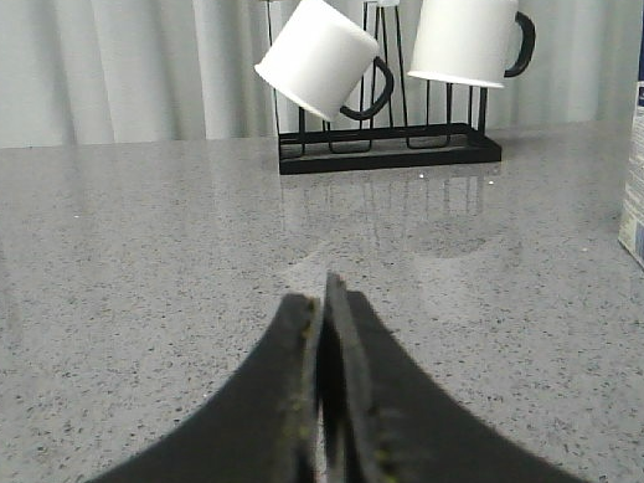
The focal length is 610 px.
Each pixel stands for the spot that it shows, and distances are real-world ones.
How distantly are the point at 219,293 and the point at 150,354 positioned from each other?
0.229ft

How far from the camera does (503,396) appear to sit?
275mm

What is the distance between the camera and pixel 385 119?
73.8cm

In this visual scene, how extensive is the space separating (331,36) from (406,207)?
0.170 metres

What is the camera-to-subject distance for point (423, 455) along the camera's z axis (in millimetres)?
63

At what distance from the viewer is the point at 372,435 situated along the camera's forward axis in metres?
0.067

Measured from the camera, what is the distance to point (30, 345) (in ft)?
1.092

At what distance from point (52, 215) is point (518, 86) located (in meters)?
0.569

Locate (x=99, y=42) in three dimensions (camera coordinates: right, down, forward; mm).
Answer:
(-272, -243, 731)

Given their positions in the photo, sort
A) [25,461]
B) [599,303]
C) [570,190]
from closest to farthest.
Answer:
[25,461]
[599,303]
[570,190]

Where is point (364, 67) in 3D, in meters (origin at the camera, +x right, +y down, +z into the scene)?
(0.040, -0.164, 0.565)

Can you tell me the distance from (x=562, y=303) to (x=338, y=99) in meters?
0.303

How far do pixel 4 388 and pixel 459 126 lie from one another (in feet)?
1.871

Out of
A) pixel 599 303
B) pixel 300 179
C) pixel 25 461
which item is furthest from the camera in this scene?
pixel 300 179

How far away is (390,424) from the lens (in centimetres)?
6.9

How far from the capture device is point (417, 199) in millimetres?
524

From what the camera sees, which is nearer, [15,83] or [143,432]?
[143,432]

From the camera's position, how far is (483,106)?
65.9cm

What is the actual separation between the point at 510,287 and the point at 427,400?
311 mm

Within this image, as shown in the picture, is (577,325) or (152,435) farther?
(577,325)

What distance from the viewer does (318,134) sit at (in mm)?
724

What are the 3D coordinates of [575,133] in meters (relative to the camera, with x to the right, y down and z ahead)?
(0.303, -0.129, 0.724)

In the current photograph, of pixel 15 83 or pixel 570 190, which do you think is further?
pixel 15 83
